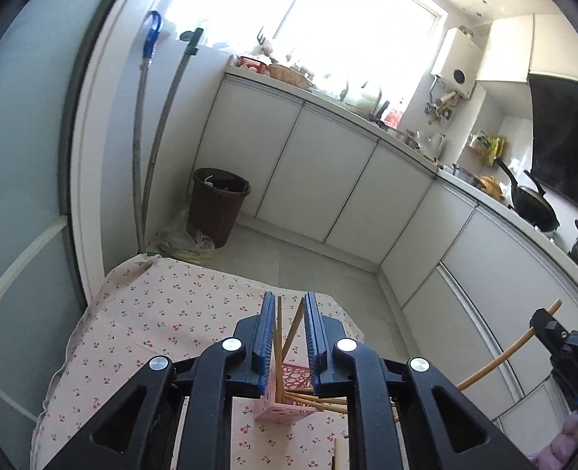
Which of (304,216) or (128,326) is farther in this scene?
(304,216)

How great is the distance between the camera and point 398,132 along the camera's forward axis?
3.889 ft

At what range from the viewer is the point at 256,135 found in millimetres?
1045

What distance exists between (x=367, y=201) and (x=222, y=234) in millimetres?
751

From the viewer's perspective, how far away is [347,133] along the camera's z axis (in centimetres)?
103.4

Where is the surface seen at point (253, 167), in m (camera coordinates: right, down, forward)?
(-0.171, -0.331, 1.119)

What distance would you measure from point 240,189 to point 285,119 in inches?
15.31

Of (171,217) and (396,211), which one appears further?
(396,211)

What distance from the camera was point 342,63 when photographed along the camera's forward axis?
1364 mm

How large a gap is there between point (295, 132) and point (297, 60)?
785 millimetres

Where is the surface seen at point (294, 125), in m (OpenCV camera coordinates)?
(0.022, -0.508, 1.022)

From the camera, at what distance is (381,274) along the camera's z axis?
1.394 metres

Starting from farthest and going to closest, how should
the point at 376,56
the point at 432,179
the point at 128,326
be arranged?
the point at 376,56 > the point at 432,179 > the point at 128,326

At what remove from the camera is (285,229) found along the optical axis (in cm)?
129.2

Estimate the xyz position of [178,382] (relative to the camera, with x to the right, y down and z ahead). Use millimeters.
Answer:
(-37, 49, 62)

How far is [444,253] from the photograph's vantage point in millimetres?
916

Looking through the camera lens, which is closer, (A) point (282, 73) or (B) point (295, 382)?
(B) point (295, 382)

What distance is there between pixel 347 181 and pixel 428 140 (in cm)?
83.3

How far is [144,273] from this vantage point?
0.456m

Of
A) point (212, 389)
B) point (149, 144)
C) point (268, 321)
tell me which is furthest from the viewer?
point (149, 144)

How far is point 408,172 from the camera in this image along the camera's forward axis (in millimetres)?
1114

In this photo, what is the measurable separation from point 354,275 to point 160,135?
1.217m

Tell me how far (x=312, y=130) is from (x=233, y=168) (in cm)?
42.5
